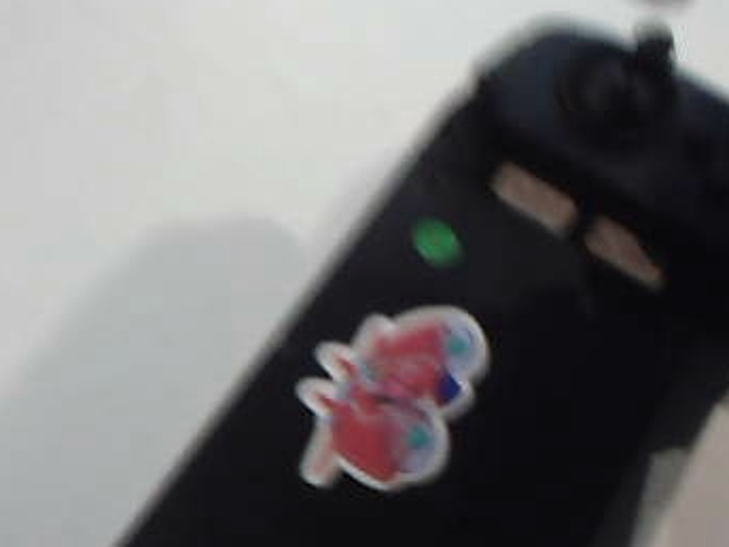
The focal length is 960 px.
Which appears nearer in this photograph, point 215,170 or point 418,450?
point 418,450

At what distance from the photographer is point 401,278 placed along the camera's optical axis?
213 millimetres

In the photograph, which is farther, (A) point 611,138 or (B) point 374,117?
(B) point 374,117

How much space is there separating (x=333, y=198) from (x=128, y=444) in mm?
83

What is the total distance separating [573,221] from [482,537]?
0.259 ft

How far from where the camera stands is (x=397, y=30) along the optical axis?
280mm

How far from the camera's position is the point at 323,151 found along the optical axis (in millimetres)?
258

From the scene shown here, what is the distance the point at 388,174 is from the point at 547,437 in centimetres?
9.1

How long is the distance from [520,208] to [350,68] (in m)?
0.074

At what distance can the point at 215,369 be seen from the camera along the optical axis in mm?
227

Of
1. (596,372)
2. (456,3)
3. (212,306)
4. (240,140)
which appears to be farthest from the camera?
(456,3)

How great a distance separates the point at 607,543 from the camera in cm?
22.7

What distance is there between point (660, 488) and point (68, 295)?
0.152 m

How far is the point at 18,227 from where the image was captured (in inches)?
9.13

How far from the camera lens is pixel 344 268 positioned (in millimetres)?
214

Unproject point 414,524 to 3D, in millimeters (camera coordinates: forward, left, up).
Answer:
(187, -10, -50)

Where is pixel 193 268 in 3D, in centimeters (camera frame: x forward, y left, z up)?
(23.7, 4.2, 0.1)

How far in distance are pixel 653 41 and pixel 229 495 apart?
0.142 metres

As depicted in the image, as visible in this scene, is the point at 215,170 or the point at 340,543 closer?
the point at 340,543

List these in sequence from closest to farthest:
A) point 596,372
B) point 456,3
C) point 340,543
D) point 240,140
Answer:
point 340,543 → point 596,372 → point 240,140 → point 456,3

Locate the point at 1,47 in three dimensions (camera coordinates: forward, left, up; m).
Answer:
(0.252, 0.092, 0.057)

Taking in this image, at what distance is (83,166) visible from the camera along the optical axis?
24.2cm

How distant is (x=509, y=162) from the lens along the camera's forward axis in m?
0.229
